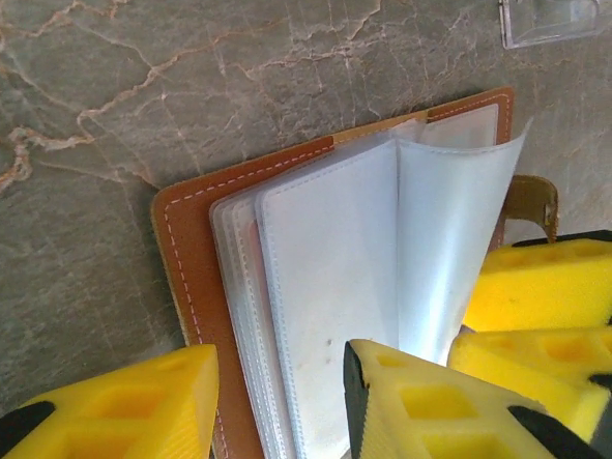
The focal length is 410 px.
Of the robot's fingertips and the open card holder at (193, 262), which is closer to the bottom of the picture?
The robot's fingertips.
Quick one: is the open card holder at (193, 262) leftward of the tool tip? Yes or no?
Yes.
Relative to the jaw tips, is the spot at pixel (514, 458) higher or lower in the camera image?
Lower.
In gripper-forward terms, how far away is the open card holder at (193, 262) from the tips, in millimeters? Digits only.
9
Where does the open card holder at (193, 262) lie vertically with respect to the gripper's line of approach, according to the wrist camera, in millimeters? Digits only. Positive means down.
-21
